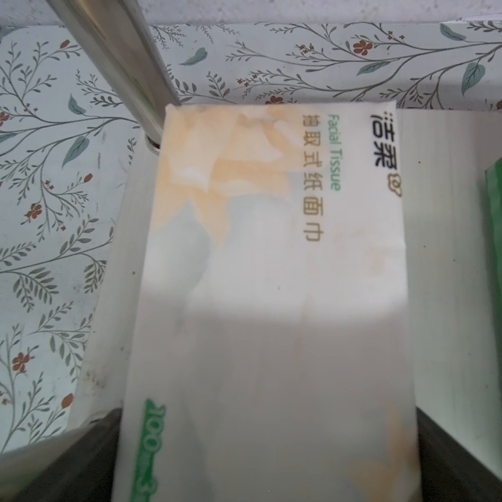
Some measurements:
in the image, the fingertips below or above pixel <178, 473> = above
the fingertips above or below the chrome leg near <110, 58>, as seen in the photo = below
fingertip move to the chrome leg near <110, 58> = 0.066 meters to the left, 0.102 meters up, 0.079 meters forward
